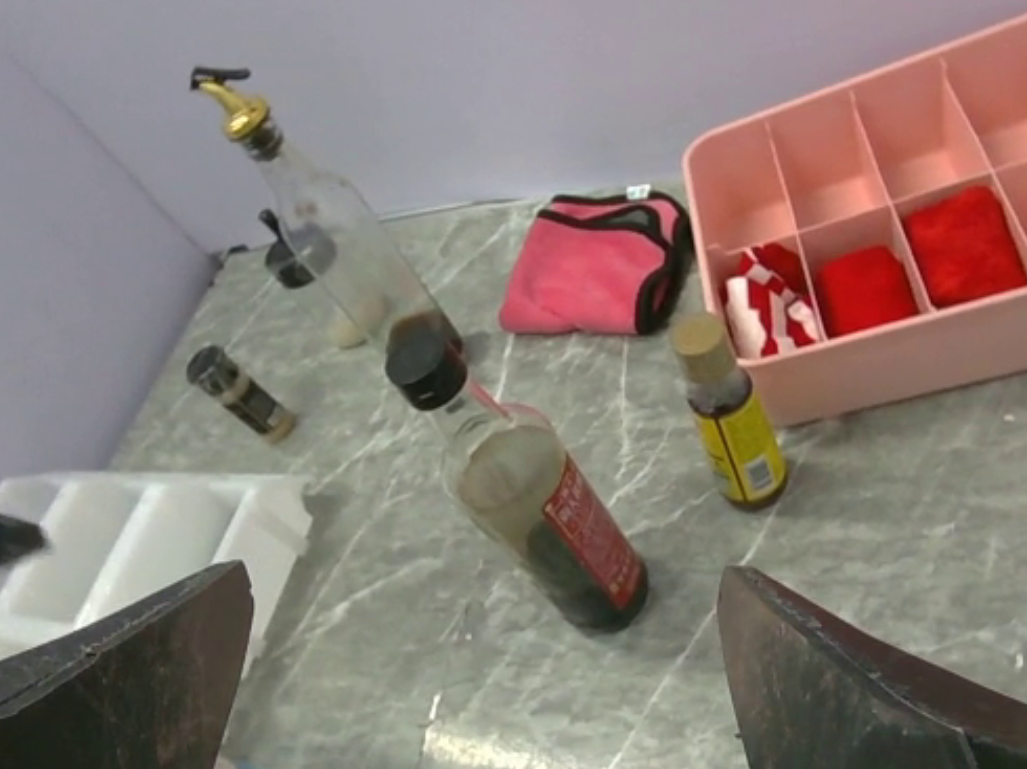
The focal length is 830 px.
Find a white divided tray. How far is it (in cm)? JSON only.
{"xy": [126, 535], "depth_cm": 67.4}
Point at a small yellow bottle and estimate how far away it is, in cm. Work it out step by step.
Pixel: (740, 447)
Endpoints: (696, 422), (757, 399)
Size in the image = sqrt((757 - 696)^2 + (422 - 399)^2) = 65 px
Physical size ≈ 3.5 cm
Depth = focal length * physical size / size in the image = 830 * 3.5 / 65 = 44.7 cm
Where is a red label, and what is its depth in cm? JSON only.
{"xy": [573, 510], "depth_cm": 42.9}
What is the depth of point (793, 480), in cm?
53.0
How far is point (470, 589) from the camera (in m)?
0.594
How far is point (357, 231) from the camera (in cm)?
60.7
